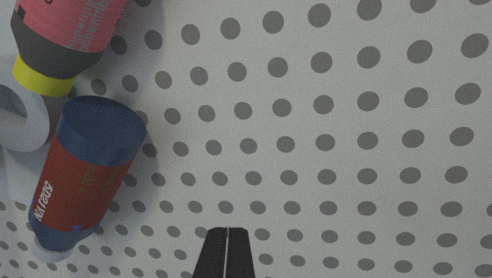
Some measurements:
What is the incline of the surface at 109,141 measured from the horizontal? About 90°.
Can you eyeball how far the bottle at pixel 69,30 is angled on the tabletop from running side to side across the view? About 52°.
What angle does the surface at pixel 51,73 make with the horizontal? About 48°.
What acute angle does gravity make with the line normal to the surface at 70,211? About 26°.
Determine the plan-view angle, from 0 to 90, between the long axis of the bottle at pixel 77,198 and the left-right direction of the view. About 57°.
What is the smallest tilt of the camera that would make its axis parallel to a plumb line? About 27°.
